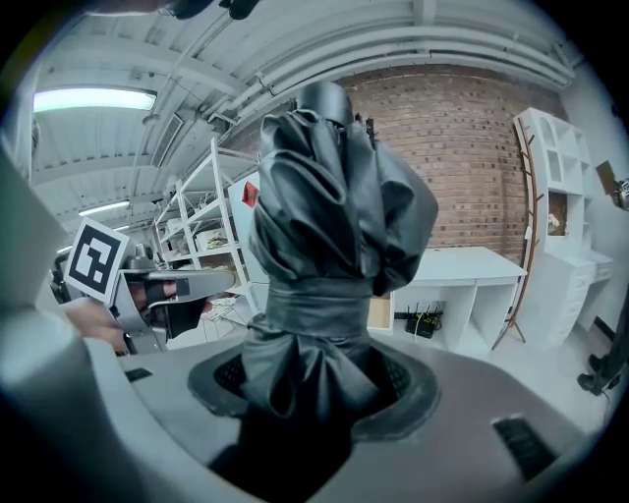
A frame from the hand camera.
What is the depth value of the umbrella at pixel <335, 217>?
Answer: Roughly 74 mm
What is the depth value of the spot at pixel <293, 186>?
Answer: Roughly 73 mm
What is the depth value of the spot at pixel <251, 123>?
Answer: Roughly 1420 mm
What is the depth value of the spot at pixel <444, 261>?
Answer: Roughly 824 mm
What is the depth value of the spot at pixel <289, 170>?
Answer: Roughly 72 mm
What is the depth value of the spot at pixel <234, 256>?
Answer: Roughly 1173 mm
